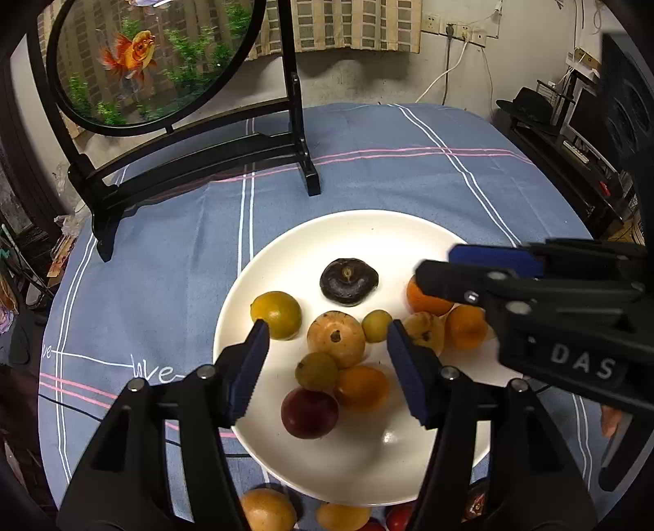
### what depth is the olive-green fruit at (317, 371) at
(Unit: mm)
about 150 mm

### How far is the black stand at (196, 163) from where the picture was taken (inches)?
about 12.0 in

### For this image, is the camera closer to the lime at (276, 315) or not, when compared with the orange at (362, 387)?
no

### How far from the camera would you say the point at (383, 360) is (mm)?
about 188 mm

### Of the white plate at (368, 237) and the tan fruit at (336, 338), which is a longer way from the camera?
the white plate

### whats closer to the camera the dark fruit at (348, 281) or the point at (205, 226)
the dark fruit at (348, 281)

